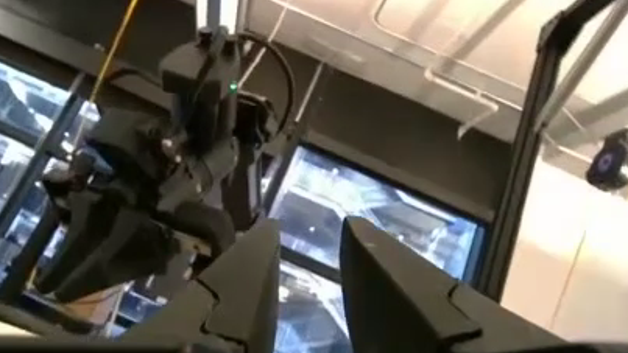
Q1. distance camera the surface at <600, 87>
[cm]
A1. About 331.1 cm from the camera.

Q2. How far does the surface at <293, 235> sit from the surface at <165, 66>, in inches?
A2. It comes to 127.3 in.

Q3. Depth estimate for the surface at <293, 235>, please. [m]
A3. Around 3.596 m.

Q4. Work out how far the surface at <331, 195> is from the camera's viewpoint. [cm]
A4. Roughly 370.8 cm.

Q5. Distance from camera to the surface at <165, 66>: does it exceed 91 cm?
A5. No

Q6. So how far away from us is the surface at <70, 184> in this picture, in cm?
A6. Around 40.5 cm.

